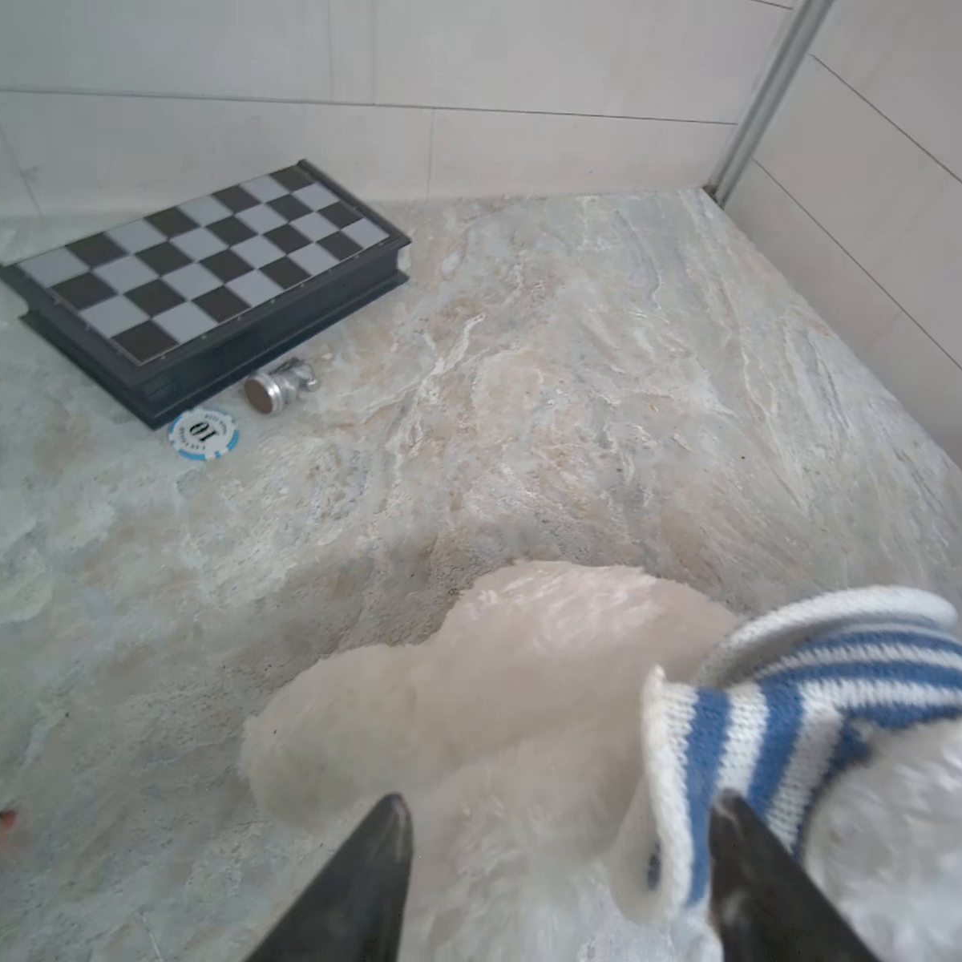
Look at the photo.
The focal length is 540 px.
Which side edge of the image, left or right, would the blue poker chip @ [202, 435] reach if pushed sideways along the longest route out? Right.
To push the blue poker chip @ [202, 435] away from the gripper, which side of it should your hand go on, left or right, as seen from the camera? Right.
